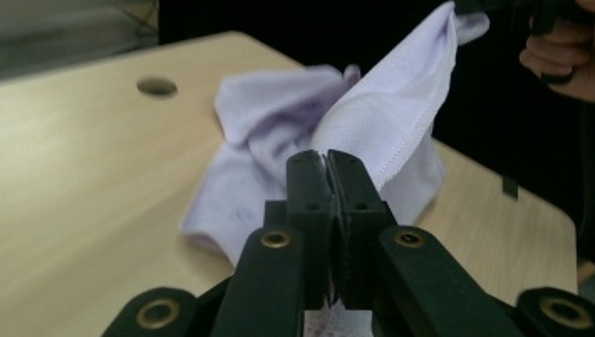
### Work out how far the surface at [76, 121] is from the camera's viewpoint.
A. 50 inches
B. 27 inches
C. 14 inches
C

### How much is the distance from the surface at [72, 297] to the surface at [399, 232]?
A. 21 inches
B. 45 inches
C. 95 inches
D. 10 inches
D

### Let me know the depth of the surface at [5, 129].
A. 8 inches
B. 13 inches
B

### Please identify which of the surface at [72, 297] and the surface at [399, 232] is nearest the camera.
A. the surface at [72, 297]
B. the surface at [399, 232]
B

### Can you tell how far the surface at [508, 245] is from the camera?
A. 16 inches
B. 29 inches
A

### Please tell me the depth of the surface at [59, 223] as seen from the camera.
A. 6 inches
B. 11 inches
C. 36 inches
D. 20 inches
B

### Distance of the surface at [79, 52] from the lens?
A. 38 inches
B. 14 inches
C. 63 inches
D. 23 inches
C

